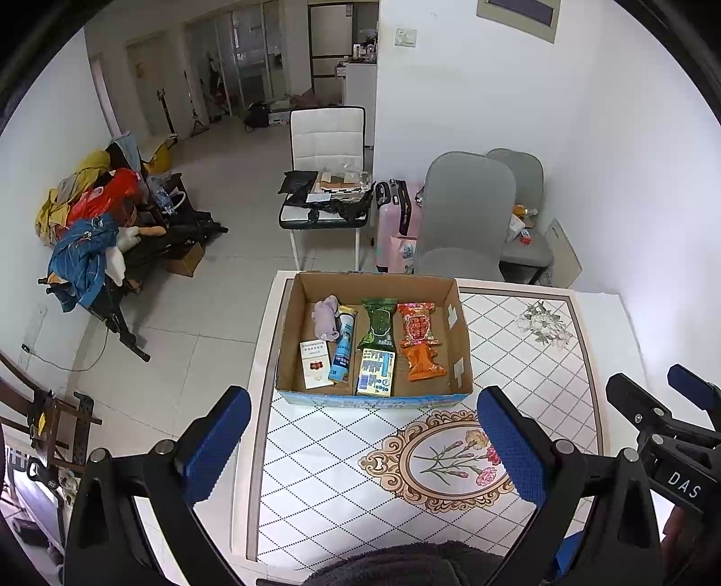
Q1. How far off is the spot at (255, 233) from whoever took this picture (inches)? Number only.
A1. 72.7

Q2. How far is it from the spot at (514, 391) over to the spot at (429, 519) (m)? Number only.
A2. 0.335

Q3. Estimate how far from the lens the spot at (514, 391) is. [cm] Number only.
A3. 53.9

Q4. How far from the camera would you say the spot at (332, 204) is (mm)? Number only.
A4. 1280

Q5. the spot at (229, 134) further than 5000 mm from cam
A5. nope

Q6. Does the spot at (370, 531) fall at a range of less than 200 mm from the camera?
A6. nope

